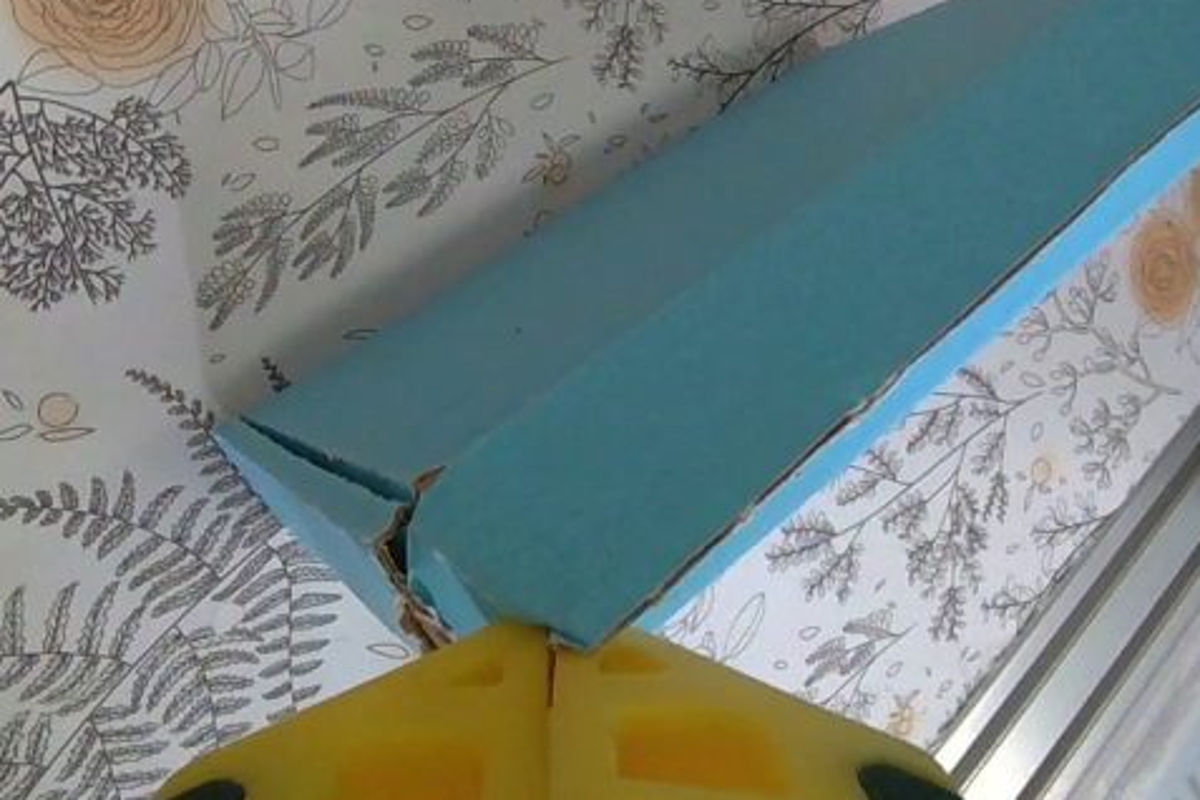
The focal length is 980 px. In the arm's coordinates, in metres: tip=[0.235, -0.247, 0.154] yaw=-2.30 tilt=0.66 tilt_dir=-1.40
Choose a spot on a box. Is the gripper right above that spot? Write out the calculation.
Box: at (801, 330)
Where the gripper would land: (459, 607)
Error right in the image ≈ 0.039 m
Error up in the image ≈ 0.032 m
Image right, in the arm's axes = (cos(yaw), sin(yaw)) = (cos(-2.30), sin(-2.30)) = (-0.666, -0.746)
Image up, in the arm's axes = (-sin(yaw), cos(yaw)) = (0.746, -0.666)
Move = error right × image right + error up × image up = 0.039 × (-0.666, -0.746) + 0.032 × (0.746, -0.666) = (-0.002, -0.050) m
Target = tip + move = (0.235, -0.247) + (-0.002, -0.050) = (0.233, -0.297) m
Distance to move = √((-0.002)² + (-0.050)²) = 0.050 m
Lined up (within 0.02 m)? 0.050 ≥ 0.02, so no
